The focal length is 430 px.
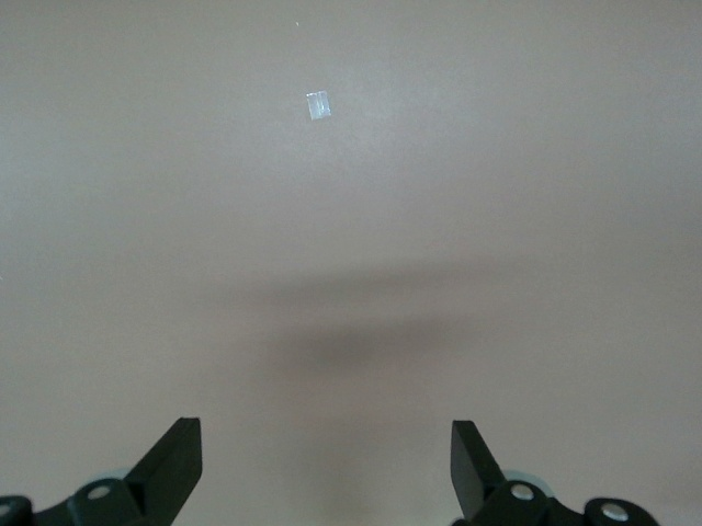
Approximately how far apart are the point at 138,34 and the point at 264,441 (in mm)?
542

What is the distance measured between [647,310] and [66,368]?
78.6cm

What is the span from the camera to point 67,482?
0.63 meters

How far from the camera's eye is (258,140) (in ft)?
1.67

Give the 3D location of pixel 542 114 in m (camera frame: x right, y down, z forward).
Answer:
(0.221, -0.180, 0.496)

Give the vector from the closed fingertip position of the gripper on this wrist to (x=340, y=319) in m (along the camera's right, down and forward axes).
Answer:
(-0.008, 0.006, 0.395)

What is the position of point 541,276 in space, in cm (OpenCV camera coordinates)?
(23.8, 1.1, 54.1)

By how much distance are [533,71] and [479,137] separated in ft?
0.30

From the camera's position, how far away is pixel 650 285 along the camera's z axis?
0.54m

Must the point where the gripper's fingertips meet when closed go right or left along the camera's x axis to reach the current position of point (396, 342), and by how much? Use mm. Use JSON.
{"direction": "right", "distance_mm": 66}

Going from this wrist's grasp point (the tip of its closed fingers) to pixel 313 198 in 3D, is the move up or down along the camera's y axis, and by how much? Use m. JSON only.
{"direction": "up", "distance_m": 0.147}

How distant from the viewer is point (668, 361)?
563mm

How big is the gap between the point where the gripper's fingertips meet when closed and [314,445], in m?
0.48

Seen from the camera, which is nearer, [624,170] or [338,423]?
[624,170]

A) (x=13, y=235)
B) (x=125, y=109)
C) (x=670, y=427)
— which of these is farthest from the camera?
(x=670, y=427)

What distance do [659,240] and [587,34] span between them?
263mm

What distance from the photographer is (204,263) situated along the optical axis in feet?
1.79

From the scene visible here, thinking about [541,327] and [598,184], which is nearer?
[598,184]

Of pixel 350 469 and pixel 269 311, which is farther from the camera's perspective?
pixel 350 469

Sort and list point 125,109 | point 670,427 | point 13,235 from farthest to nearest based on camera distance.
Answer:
point 670,427 → point 13,235 → point 125,109

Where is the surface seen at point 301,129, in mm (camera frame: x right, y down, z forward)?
(-63, -164, 505)

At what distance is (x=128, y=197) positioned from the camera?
1.732ft

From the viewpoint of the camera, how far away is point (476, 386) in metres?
0.58

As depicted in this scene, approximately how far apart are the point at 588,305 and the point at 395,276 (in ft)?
0.83

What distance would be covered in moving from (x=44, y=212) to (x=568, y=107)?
65.6 centimetres

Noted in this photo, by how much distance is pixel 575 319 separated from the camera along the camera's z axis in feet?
1.81

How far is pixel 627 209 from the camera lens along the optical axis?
51.9 cm
